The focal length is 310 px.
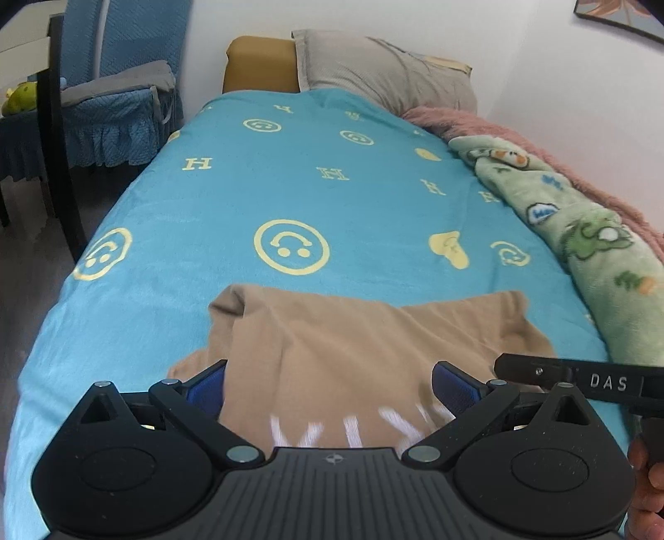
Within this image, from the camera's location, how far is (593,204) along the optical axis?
477mm

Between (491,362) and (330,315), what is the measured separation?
0.430 ft

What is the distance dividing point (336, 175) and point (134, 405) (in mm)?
430

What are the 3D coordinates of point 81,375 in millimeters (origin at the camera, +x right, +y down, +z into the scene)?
(-181, 61, 160)

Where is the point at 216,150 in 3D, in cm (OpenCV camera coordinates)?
(-18.7, -22.1, 42.9)

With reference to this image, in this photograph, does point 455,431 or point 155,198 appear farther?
point 155,198

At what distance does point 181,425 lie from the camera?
0.228 ft

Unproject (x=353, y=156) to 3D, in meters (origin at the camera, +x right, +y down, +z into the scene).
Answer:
(0.035, -0.242, 0.522)

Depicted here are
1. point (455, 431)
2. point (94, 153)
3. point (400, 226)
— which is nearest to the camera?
point (455, 431)

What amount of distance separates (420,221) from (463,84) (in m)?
0.912

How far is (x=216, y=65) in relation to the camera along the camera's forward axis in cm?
86.7

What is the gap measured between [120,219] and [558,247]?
2.343ft

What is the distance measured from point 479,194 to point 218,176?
533 millimetres

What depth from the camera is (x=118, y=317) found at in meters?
0.202

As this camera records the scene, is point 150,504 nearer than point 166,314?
Yes

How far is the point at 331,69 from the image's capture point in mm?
770

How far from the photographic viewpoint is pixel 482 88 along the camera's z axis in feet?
3.355

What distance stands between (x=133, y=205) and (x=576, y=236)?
713 mm

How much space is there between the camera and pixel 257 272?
266 millimetres

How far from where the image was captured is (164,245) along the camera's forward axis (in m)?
0.265

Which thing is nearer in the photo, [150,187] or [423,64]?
[150,187]

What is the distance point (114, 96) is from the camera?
21.66 inches

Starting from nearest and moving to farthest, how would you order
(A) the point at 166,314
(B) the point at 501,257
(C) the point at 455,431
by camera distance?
1. (C) the point at 455,431
2. (A) the point at 166,314
3. (B) the point at 501,257
